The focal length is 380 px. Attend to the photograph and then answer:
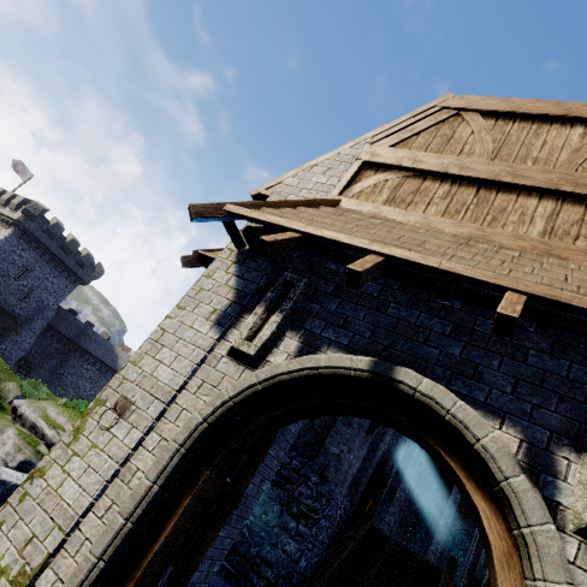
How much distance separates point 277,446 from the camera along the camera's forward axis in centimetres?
701

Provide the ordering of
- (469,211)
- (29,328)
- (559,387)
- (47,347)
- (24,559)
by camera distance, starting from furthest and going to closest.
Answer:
(47,347)
(29,328)
(469,211)
(24,559)
(559,387)

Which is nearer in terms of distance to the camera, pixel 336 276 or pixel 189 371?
pixel 189 371

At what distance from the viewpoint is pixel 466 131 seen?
6.10 m

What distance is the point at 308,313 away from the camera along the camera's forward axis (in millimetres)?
4670

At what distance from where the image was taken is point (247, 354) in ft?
14.4

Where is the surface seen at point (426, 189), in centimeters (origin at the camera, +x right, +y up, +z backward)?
(191, 148, -554)

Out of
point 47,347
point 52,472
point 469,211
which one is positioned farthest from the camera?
point 47,347

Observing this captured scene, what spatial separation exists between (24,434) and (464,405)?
1313 centimetres

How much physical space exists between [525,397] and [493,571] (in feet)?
4.81

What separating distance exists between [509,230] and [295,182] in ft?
10.5

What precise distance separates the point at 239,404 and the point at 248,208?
2520 millimetres

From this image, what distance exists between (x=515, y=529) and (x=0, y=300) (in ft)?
172

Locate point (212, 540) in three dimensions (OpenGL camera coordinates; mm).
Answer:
(-854, -2611, -3963)

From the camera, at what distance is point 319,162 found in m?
6.41

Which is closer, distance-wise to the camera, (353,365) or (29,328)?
(353,365)

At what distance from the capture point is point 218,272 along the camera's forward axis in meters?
5.44

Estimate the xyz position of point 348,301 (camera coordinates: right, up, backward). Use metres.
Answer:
(0.66, -0.10, -4.63)

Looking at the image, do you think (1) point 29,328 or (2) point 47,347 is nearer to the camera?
(1) point 29,328

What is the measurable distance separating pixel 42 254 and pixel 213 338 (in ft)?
161

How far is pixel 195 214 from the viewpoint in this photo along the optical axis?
4811mm

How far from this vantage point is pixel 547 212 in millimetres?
4738

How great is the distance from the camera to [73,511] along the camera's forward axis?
385 centimetres
